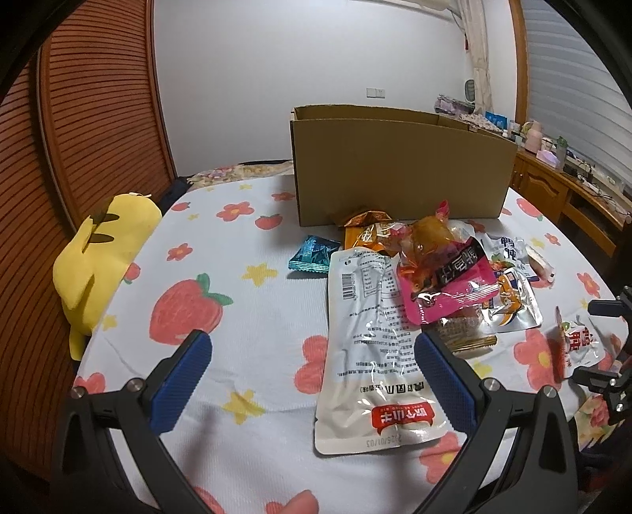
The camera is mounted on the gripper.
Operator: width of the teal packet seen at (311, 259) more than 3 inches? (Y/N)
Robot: N
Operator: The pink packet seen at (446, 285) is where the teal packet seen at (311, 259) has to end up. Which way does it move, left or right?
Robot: right
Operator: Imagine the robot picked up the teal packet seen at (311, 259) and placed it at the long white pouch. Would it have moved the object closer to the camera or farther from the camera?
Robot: closer
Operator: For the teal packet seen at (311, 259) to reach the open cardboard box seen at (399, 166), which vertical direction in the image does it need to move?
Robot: up
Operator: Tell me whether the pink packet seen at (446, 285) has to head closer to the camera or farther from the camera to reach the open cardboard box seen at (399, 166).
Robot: farther
